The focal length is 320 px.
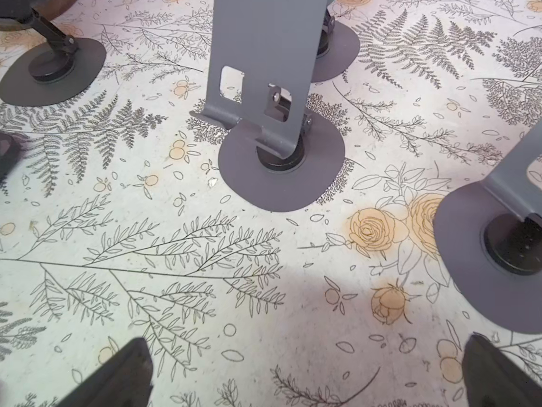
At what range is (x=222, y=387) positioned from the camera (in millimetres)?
164

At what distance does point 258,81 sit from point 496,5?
27.3cm

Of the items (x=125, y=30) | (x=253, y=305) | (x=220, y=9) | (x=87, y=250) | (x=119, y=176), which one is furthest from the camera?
(x=125, y=30)

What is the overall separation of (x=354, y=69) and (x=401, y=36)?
59 millimetres

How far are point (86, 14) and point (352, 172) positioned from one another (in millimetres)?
310

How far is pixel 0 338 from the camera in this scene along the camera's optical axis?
19.0cm

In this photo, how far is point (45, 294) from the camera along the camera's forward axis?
0.649 ft

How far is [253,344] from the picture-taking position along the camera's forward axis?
0.170 metres

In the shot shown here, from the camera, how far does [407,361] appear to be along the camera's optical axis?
0.509 feet

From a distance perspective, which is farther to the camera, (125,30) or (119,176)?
(125,30)

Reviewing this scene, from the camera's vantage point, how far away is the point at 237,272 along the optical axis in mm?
188

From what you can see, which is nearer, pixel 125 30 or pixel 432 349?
pixel 432 349

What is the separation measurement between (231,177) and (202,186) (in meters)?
0.019

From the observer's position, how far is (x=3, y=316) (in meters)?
0.195

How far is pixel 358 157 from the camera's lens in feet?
0.693

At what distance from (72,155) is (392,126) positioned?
23.0cm

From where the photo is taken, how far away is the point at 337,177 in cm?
20.6

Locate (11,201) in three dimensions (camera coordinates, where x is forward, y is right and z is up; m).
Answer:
(0.231, -0.168, 0.003)

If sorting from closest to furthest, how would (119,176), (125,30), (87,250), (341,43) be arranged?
(87,250) → (119,176) → (341,43) → (125,30)

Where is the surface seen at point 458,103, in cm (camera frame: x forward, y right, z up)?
(22.0, 14.1, 7.0)

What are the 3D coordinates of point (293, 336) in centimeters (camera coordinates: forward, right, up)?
(16.9, 1.3, -6.2)

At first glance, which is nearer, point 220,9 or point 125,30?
point 220,9

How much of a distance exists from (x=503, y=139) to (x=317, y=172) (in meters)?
0.132
